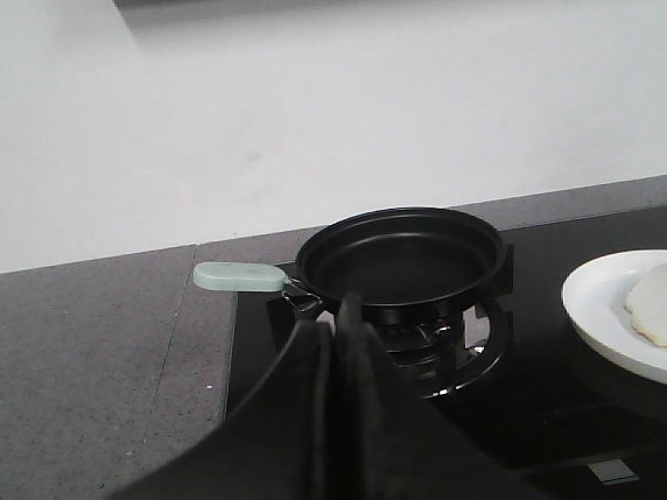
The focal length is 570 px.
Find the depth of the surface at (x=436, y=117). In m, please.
0.692

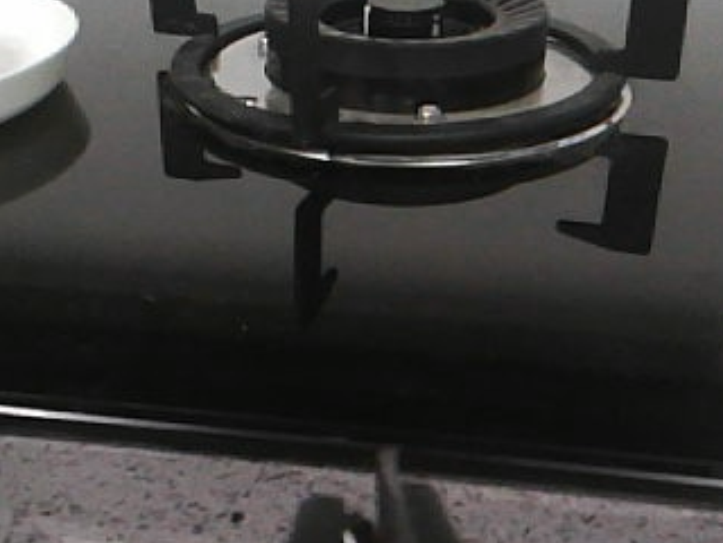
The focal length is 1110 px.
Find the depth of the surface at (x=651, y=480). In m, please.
0.228

